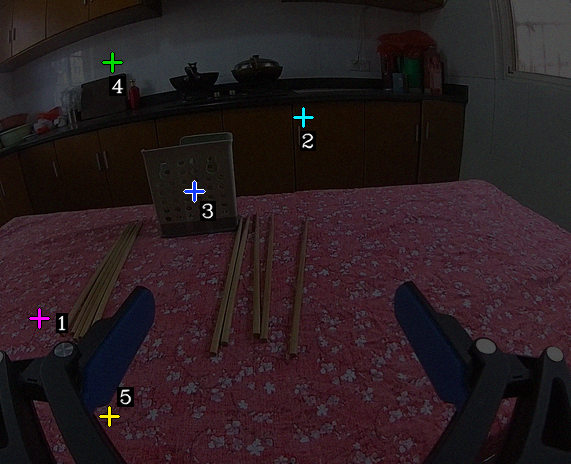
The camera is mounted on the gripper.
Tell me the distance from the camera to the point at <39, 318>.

9.7 in

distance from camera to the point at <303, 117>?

57.3 in

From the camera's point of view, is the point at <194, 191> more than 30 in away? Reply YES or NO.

NO

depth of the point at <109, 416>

6.6 in

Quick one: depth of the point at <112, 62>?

62.9 in

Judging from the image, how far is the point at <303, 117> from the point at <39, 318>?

57.6 in

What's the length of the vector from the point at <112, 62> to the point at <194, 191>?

80.5 in

